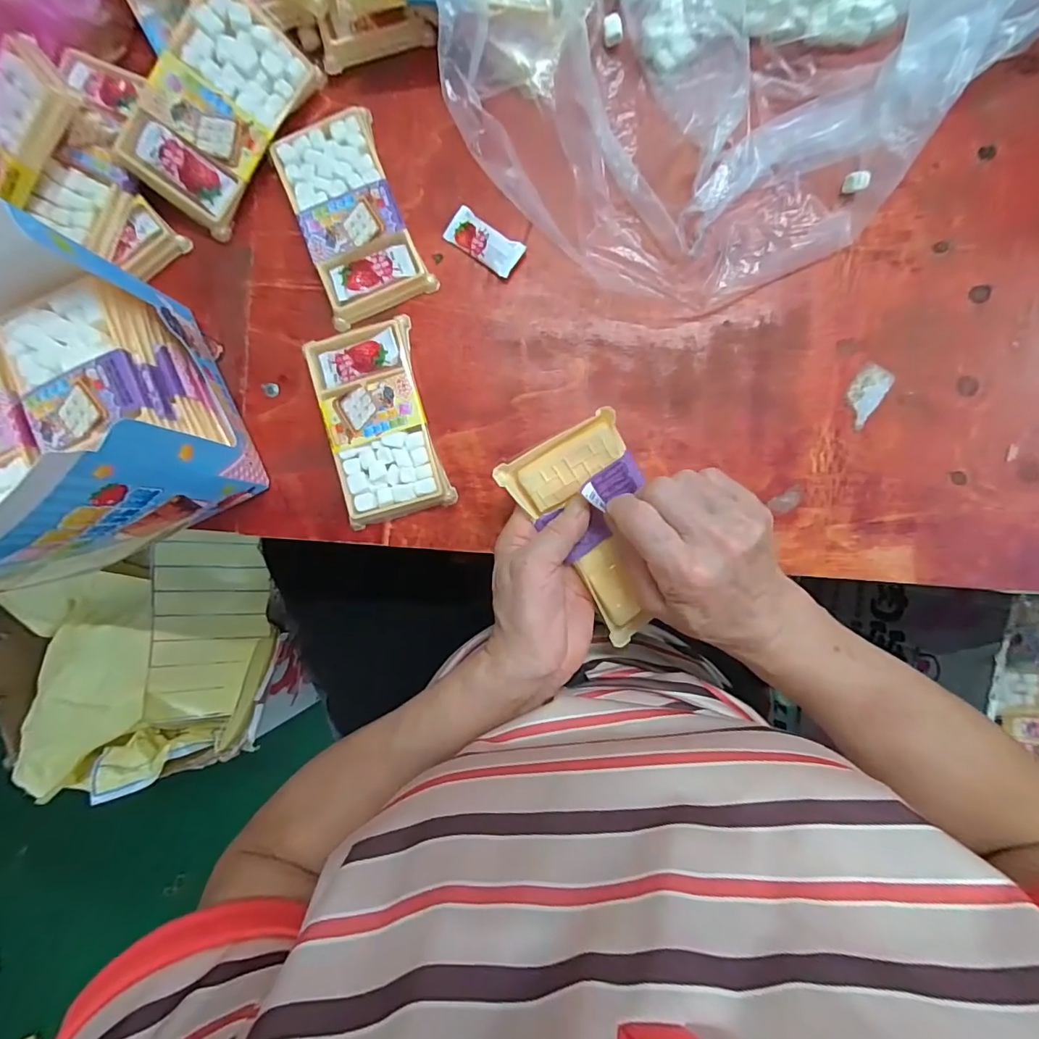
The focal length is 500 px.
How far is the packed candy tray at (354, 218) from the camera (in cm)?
34.9
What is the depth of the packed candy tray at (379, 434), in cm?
35.2
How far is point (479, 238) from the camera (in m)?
0.345
